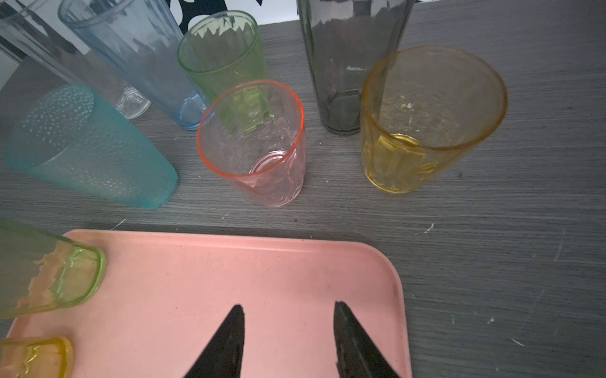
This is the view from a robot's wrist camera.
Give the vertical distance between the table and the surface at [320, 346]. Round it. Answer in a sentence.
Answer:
Measured up from the table, the surface at [320, 346] is at 0 centimeters.
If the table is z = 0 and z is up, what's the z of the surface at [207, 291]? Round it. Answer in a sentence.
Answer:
Measured up from the table, the surface at [207, 291] is at 0 centimeters.
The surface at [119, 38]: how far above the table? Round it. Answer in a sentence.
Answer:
The surface at [119, 38] is 12 centimeters above the table.
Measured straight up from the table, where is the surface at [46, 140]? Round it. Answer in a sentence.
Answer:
Relative to the table, the height of the surface at [46, 140] is 10 centimeters.
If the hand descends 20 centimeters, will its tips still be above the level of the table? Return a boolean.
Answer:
False.
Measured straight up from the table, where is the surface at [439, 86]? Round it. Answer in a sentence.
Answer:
Relative to the table, the height of the surface at [439, 86] is 7 centimeters.
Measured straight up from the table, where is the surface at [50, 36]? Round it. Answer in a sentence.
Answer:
The surface at [50, 36] is 12 centimeters above the table.
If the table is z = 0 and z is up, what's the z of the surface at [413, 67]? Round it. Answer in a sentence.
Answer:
Measured up from the table, the surface at [413, 67] is at 8 centimeters.
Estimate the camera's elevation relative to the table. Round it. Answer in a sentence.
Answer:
The camera is 21 centimeters above the table.
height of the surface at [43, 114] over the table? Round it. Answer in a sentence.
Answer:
The surface at [43, 114] is 11 centimeters above the table.
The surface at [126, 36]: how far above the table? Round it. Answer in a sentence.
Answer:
The surface at [126, 36] is 12 centimeters above the table.
